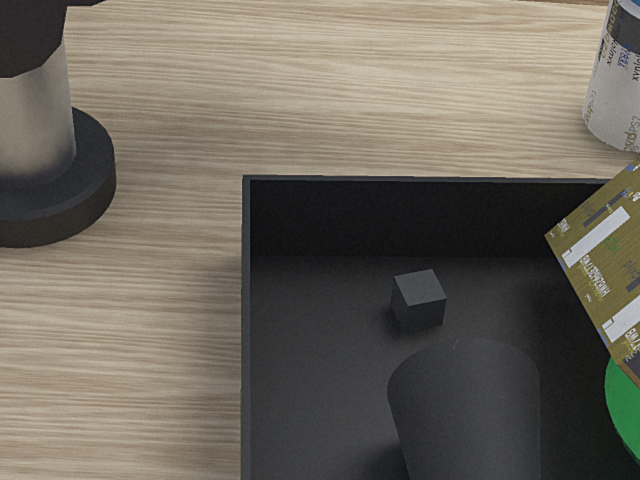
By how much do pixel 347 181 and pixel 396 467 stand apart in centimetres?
19.3

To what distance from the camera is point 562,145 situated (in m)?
1.020

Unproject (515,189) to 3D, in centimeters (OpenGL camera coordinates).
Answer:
(13.1, 3.4, -88.0)

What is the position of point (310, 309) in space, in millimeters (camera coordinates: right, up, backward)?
(-6, -47, -883)

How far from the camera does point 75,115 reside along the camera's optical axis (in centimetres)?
96.2

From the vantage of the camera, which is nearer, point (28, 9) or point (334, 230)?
point (28, 9)

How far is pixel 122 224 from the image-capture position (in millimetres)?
935

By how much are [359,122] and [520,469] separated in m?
0.390

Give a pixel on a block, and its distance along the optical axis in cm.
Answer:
(418,300), 85.7 cm

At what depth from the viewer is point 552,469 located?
2.631 ft

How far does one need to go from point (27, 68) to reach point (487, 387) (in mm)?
341

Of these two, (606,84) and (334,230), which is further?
(606,84)

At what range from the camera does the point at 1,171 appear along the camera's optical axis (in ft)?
2.931

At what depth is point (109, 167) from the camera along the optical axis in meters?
0.929

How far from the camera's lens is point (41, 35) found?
2.607 feet

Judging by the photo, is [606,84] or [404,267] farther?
[606,84]

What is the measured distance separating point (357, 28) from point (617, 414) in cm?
45.2

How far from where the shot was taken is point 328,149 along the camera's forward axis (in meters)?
1.003
